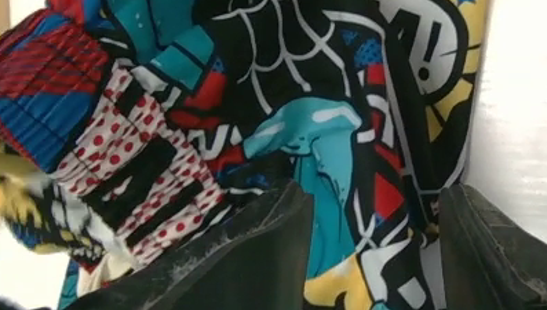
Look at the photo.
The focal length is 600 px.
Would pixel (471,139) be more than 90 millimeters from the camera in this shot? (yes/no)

Yes

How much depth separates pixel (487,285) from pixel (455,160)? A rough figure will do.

129 millimeters

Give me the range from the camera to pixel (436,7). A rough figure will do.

221 millimeters

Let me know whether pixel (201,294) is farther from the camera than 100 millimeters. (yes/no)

No

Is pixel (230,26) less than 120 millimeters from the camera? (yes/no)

No

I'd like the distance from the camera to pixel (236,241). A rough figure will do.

103 millimeters

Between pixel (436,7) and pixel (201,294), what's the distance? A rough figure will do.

173 millimeters

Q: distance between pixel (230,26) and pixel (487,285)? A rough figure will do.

152 millimeters

